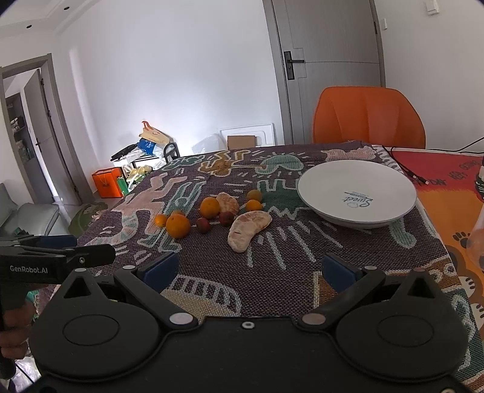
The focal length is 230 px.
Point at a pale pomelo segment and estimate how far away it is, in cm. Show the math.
Pixel: (248, 228)
Opposite edges: (235, 218), (255, 235)
Apparent size = sqrt((255 - 235)^2 + (235 - 218)^2) = 26 px
Real size: about 4.2 cm
Depth = focal length * real size / apparent size = 230 * 4.2 / 26 = 37.2 cm
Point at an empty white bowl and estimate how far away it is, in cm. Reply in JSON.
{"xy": [321, 181], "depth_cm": 40.9}
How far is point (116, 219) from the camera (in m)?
0.45
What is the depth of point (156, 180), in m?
0.60
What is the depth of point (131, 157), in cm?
199.3
